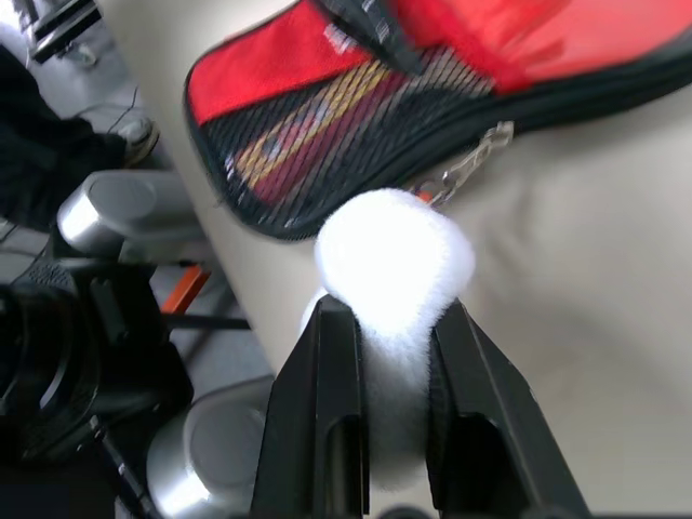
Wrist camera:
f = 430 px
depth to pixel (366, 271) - 76 mm
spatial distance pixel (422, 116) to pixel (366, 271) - 111 mm
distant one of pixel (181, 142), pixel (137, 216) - pixel (137, 216)
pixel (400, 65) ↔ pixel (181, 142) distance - 133 mm
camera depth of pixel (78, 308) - 297 mm
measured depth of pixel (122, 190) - 405 mm
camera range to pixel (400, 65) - 154 mm
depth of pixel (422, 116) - 166 mm
